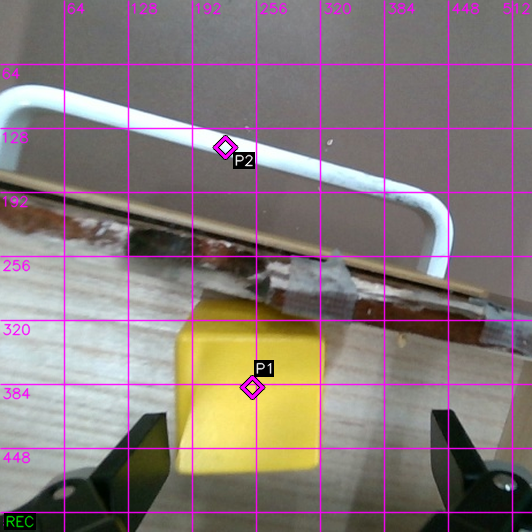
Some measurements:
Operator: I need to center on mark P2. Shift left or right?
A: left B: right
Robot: A
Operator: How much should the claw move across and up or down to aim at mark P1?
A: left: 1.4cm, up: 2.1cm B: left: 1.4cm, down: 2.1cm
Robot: A
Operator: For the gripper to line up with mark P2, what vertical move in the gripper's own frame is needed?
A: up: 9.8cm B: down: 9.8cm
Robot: A
